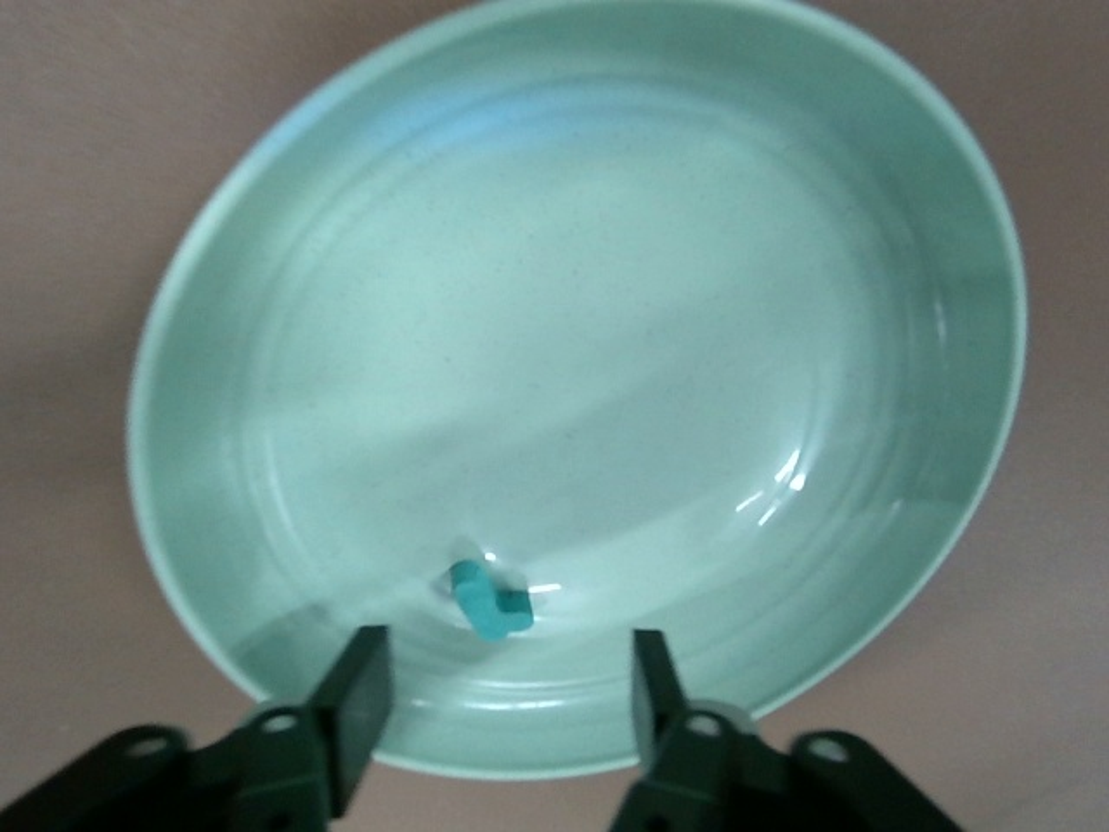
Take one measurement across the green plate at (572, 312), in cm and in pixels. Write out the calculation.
Actual size ≈ 18.9 cm
Edges: (132, 390), (1018, 390)
Size in the image = 1018 − 132 = 886 px
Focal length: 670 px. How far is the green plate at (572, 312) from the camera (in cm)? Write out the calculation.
Depth = focal length × actual size ÷ size in the image = 670 × 18.9 ÷ 886 = 14.3 cm
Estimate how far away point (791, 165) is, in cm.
14.0
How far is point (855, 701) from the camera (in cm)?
25.3
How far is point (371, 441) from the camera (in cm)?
15.5
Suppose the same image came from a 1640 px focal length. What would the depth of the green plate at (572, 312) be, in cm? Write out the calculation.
Depth = focal length × actual size ÷ size in the image = 1640 × 18.9 ÷ 886 = 35.0 cm
